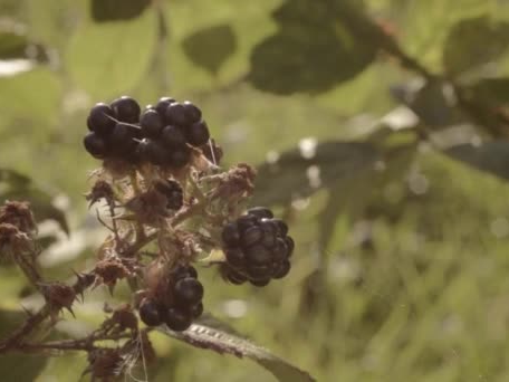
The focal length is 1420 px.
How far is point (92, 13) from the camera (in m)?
0.523
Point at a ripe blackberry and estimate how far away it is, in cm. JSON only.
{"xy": [256, 248], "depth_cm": 31.6}
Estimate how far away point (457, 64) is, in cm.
53.0
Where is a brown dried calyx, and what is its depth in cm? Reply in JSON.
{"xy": [9, 241], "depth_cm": 31.9}
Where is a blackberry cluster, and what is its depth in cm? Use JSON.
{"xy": [146, 132], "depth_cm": 32.0}
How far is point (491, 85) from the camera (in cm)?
53.0
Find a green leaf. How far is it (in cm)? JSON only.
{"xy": [324, 166], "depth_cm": 48.3}
